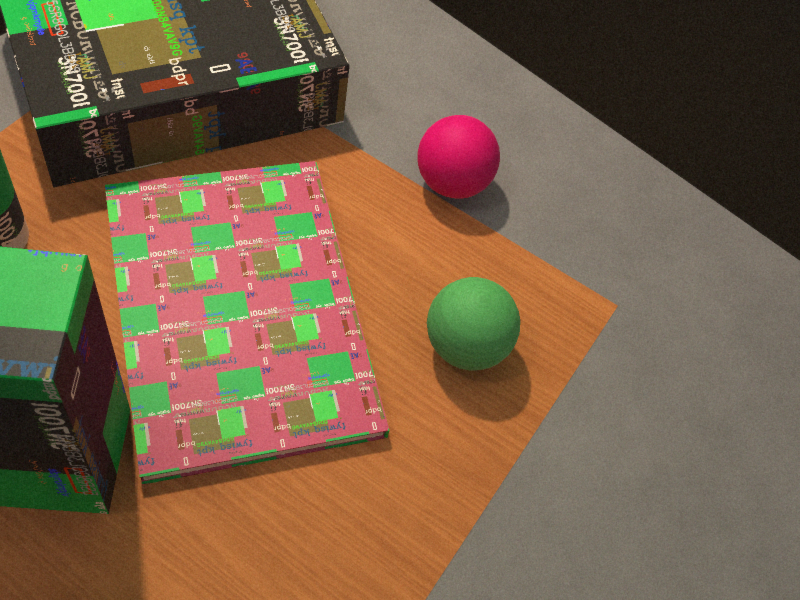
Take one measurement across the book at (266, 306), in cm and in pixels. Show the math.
Actual size: about 14.0 cm
Edges: (123, 334), (351, 291)
Size in pixels = sqrt((351 - 123)^2 + (334 - 291)^2) = 232 px
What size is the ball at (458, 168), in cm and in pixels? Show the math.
Actual size: about 5.5 cm
Edges: (458, 115), (458, 198)
Size in pixels = 198 - 115 = 83 px
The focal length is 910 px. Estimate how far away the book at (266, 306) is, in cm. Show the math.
Distance = focal length * actual size / size in pixels = 910 * 14.0 / 232 = 54.9 cm
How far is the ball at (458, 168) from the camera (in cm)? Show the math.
Distance = focal length * actual size / size in pixels = 910 * 5.5 / 83 = 60.3 cm
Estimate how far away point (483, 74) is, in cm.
71.4
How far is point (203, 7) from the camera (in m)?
0.630
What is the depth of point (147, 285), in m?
0.559
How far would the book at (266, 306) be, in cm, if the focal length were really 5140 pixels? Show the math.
Distance = focal length * actual size / size in pixels = 5140 * 14.0 / 232 = 310.2 cm
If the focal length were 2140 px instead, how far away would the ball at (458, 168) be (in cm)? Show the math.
Distance = focal length * actual size / size in pixels = 2140 * 5.5 / 83 = 141.8 cm
